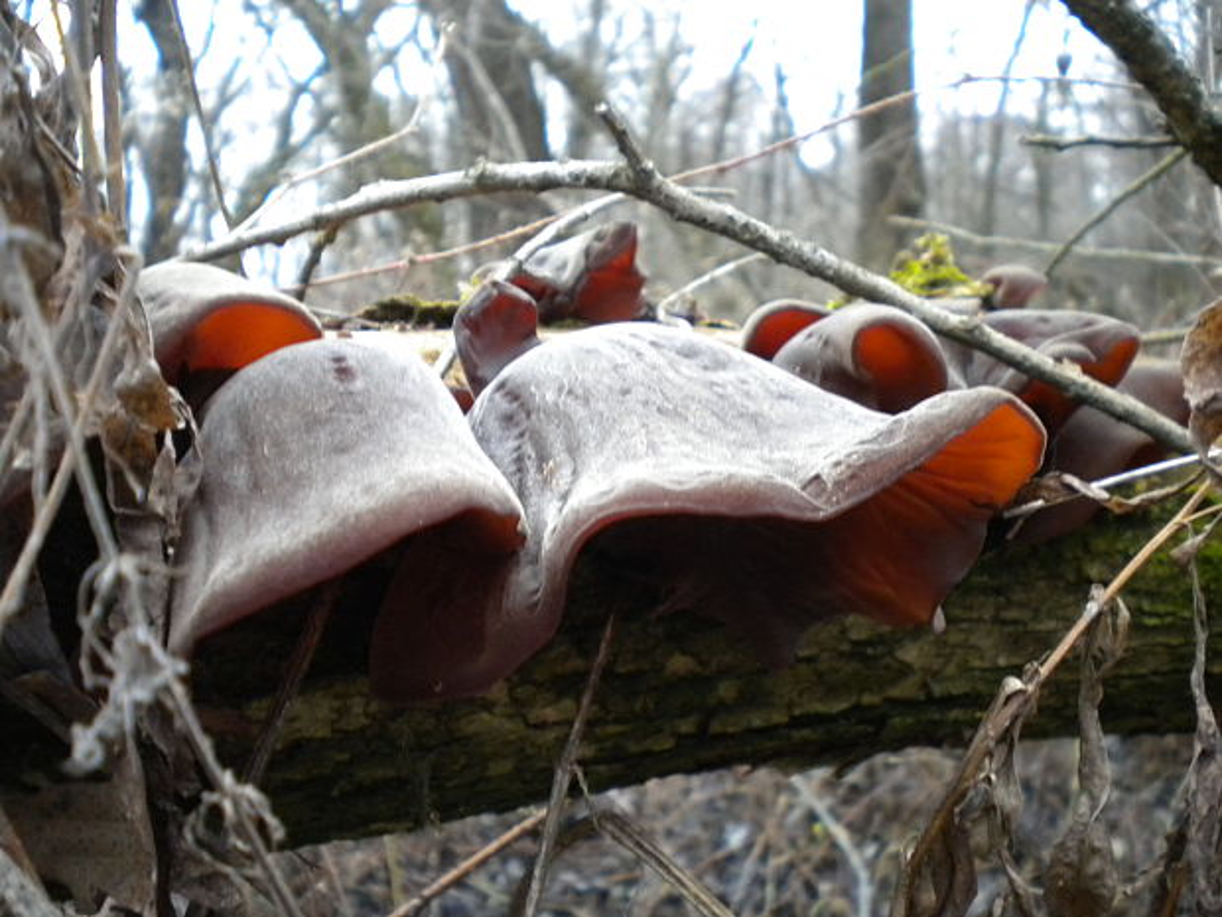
How far is the thin twig near (1037, 677) to the bare tree branch near (722, 225)? In inches, please. Number only.
Answer: 3.8
The thin twig near (1037, 677) or the bare tree branch near (722, 225), farther from camera?
Answer: bare tree branch
Estimate the camera's range to the cluster of fungi near (613, 460). In inches, please. Number only.
Answer: 8.6
What is the direct line distance between point (950, 675) and the cluster of fungi near (613, 460)? In inches, please. Number only.
Answer: 3.3
